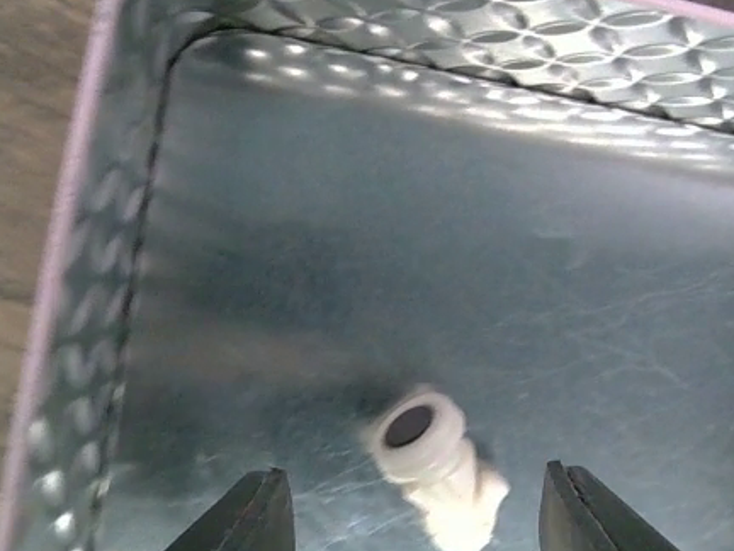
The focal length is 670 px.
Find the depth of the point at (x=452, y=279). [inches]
5.3 inches
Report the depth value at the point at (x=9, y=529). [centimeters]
8.3 centimeters
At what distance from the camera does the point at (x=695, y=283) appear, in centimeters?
14.1 centimeters
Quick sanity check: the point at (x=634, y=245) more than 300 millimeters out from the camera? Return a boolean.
false
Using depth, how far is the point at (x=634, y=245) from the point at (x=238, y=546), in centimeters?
10.4 centimeters
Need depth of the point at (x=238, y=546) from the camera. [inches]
2.9 inches
